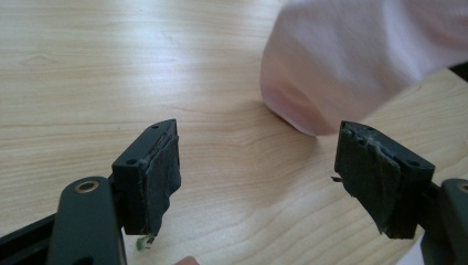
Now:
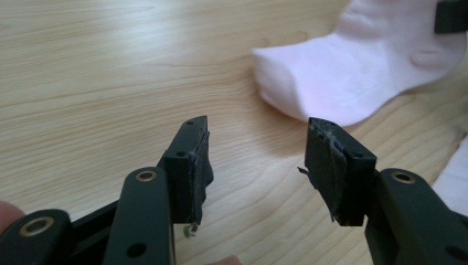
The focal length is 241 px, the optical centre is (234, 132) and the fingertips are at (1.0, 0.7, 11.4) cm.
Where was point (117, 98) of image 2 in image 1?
[133, 131]
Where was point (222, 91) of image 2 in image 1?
[224, 137]
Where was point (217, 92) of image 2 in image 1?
[220, 137]
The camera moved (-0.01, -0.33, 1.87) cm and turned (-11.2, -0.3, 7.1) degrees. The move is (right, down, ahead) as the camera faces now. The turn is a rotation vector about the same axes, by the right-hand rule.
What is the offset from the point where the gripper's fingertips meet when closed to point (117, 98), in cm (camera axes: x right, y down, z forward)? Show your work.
Match in image 1: (133, 131)
Lens distortion: small
Corrected for the turn = (133, 131) rotated by (11.2, 0.3, -7.1) degrees = (131, 96)
Parallax in x = 131 - 117 = 14 px
Pixels from centre = 131 - 234 = -103 px
Depth = (focal length * move right - pixels from centre * move ahead) / parallax = (241 * (-0.01) - (-103) * 1.87) / 14 = (-2.41 - (-192.61)) / 14 = 190.2 / 14 = 13.6 cm
Right of the camera = (x - centre x) * depth / focal length = (117 - 234) * 13.6 / 241 = -6.6 cm
Down from the camera = (y - centre y) * depth / focal length = (98 - 132) * 13.6 / 241 = -1.9 cm
From the fingertips = (right, down, depth) - fingertips = (-6.6, -1.9, 13.6) - (1.0, 0.7, 11.4) = (-7.6, -2.6, 2.2) cm
If I closed now, would that point be between the fingertips? no
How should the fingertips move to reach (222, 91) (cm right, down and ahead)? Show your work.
Match in image 1: (224, 137)
Lens distortion: small
Corrected for the turn = (224, 137) rotated by (11.2, 0.3, -7.1) degrees = (223, 91)
Parallax in x = 223 - 222 = 1 px, too small to triangulate
Depth: about 15.7 cm
Right of the camera = (x - centre x) * depth / focal length = (222 - 234) * 15.7 / 241 = -0.8 cm
Down from the camera = (y - centre y) * depth / focal length = (91 - 132) * 15.7 / 241 = -2.7 cm
From the fingertips = (right, down, depth) - fingertips = (-0.8, -2.7, 15.7) - (1.0, 0.7, 11.4) = (-1.8, -3.4, 4.3) cm
If I closed now, would that point be between the fingertips? no
